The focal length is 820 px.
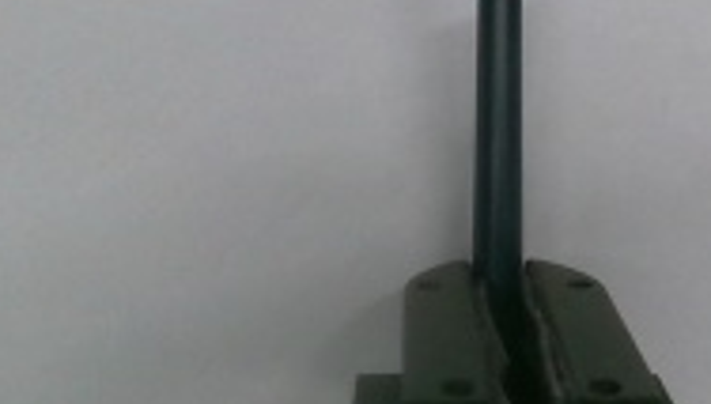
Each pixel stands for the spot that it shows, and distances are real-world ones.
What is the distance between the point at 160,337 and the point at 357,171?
3.5 cm

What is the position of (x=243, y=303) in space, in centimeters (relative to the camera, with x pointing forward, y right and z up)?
(11.3, -1.5, -1.4)

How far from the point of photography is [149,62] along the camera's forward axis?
0.372 feet

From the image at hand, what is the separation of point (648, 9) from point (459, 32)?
1.10 inches

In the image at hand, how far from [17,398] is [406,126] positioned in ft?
0.21

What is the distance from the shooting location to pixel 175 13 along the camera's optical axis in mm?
114

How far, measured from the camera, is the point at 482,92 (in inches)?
4.27

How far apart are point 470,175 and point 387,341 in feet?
0.09

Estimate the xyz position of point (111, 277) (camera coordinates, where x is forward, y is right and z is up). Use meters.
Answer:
(0.112, -0.032, -0.010)

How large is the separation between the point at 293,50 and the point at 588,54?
0.04m

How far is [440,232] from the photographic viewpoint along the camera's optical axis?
0.378 feet

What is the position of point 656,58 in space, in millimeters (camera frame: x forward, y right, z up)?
(118, 44, 21)

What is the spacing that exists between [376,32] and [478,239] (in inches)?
1.25

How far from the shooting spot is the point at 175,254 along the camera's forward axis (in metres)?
0.11

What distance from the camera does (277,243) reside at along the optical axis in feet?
0.37

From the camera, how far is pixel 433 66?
0.12 metres

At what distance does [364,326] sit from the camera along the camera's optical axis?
11.4 cm

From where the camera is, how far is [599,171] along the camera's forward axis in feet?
0.38
